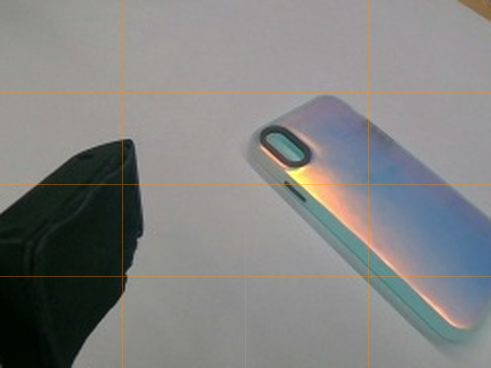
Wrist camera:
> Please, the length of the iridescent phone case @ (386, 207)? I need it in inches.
5.6 inches
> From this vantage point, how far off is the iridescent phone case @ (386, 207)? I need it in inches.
8.7 inches
